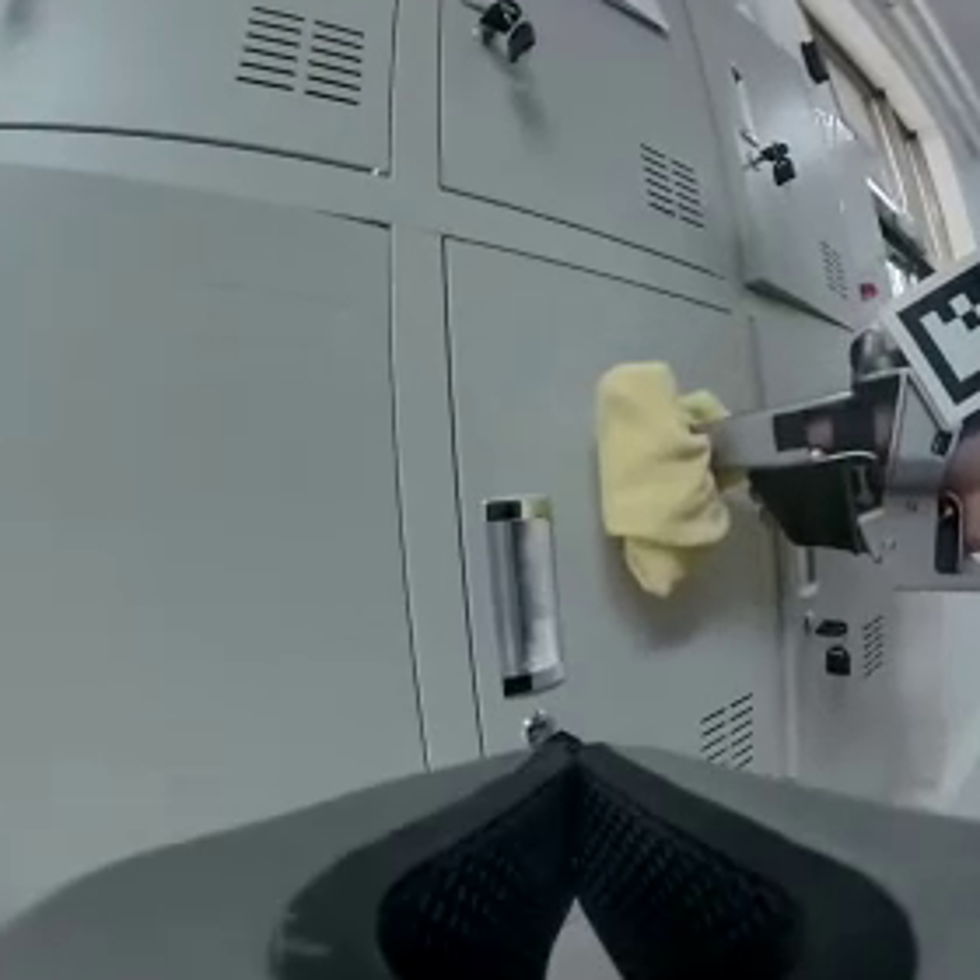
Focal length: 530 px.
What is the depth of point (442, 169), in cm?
27.5
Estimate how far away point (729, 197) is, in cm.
45.1
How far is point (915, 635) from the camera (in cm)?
61.7
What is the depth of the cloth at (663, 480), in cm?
29.4
